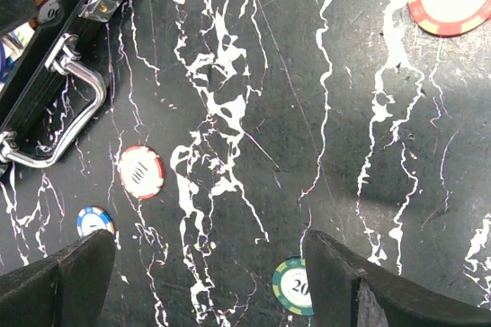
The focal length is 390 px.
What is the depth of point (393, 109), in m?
0.208
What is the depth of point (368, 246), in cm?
23.1
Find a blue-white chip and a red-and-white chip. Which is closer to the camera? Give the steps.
Blue-white chip: at (95, 219), depth ≈ 32.6 cm
Red-and-white chip: at (140, 163), depth ≈ 29.0 cm
Comparison: 29.0 < 32.6
Answer: red-and-white chip
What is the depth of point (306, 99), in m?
0.227
